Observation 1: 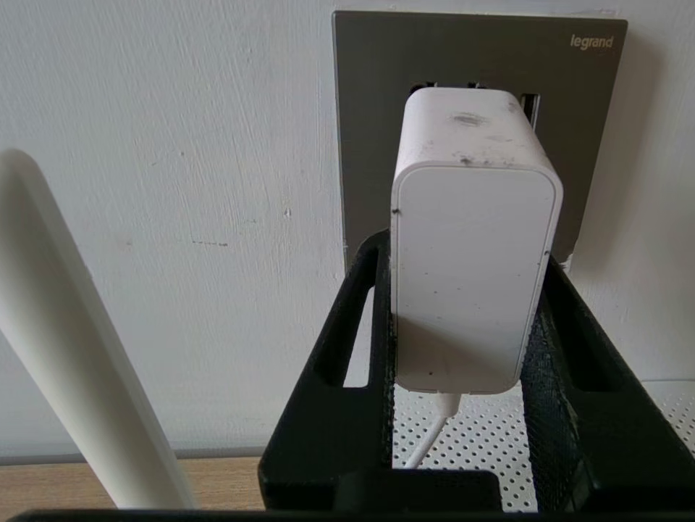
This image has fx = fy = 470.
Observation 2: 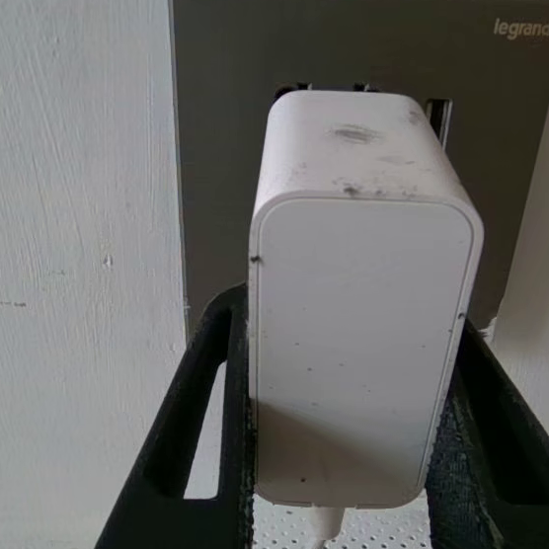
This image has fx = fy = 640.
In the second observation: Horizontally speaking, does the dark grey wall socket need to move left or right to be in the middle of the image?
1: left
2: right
1: left
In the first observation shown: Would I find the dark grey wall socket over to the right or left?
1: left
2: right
2: right
